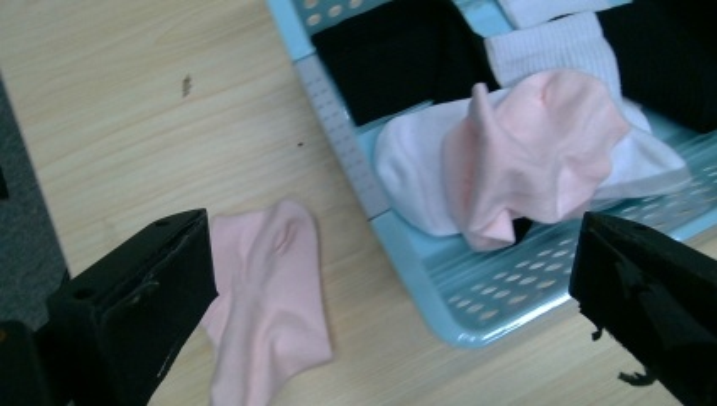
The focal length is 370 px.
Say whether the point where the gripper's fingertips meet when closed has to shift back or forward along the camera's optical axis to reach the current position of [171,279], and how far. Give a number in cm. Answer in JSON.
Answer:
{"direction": "back", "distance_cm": 3.9}

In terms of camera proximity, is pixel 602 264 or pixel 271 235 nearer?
pixel 602 264

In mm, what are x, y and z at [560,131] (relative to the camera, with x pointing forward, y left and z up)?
(207, -115, 41)

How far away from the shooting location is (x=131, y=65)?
25.2 centimetres

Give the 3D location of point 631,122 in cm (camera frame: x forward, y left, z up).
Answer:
(23.1, -17.3, 5.1)

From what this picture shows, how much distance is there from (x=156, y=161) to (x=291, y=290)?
0.405ft

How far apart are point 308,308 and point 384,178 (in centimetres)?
9.4

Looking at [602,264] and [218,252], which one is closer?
[602,264]

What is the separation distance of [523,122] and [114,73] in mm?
270

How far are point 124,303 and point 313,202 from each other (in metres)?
0.18

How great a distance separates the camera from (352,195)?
242mm

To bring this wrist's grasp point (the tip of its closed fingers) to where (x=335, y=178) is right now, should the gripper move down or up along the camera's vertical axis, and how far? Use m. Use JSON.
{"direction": "up", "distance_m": 0.024}

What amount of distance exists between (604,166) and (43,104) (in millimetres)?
357

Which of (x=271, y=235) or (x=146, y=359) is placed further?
(x=271, y=235)

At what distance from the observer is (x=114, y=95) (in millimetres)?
248

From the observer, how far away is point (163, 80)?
0.25m

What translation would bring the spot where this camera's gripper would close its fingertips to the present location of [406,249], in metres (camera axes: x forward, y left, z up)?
(0.040, -0.010, -0.012)

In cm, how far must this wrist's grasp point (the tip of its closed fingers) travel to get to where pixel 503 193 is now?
10.5

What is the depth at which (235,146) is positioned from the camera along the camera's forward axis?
0.24 meters

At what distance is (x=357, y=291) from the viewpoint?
0.23m

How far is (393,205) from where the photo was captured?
0.23 metres

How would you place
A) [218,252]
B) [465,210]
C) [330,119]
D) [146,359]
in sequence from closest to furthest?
[146,359] < [330,119] < [465,210] < [218,252]

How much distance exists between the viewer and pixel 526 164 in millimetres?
186

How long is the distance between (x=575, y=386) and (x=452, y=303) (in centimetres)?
10.5

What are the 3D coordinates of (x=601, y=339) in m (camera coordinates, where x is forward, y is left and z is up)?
(0.231, -0.154, -0.086)

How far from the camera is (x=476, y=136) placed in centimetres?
19.7

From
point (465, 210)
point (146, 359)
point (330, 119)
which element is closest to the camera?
point (146, 359)
